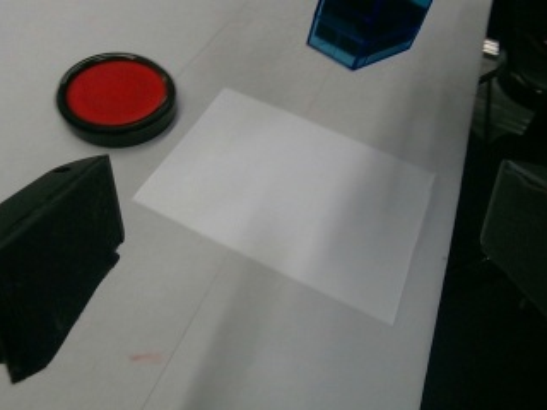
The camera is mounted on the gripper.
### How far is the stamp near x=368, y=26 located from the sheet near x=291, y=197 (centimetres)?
Around 11.1 centimetres, point to point.

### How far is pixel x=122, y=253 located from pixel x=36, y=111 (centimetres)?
Around 11.3 centimetres, point to point.

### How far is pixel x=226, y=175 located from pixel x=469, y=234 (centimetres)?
Around 14.8 centimetres, point to point.

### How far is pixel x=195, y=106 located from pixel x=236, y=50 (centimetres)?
Around 6.6 centimetres, point to point.

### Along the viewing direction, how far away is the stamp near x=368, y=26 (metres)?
It's roughly 0.113 metres from the lens.

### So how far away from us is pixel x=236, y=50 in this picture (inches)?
Approximately 10.7 inches.

